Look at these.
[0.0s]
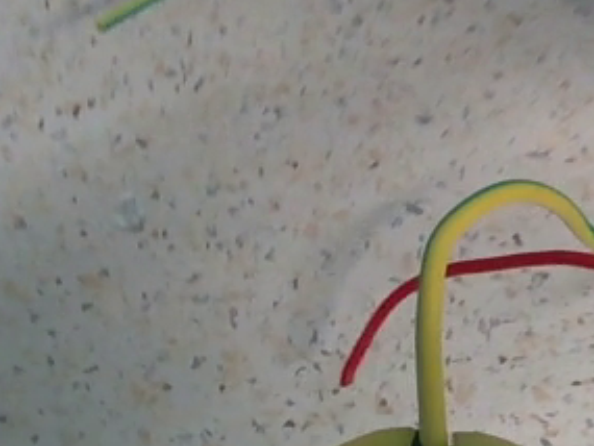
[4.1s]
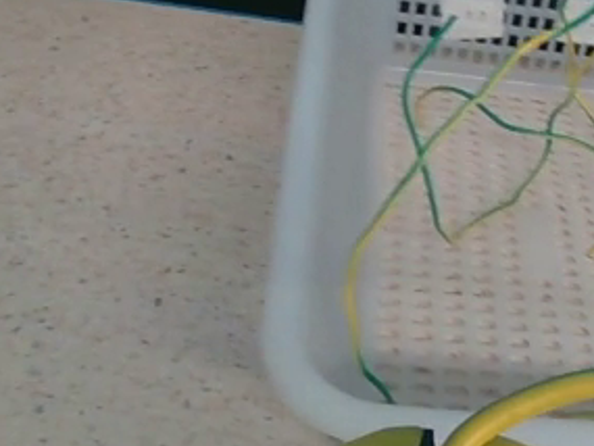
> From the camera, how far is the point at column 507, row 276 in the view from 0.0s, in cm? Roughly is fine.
About 21 cm.
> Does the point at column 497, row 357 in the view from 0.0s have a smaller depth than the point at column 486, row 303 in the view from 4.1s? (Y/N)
Y.
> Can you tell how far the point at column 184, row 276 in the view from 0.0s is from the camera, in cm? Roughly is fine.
About 21 cm.
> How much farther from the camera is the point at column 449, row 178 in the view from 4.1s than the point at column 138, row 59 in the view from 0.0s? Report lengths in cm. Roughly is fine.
23 cm.
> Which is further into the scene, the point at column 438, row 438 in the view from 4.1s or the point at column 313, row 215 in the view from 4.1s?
The point at column 313, row 215 in the view from 4.1s.
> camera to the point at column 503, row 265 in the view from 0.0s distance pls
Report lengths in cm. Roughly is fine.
About 21 cm.
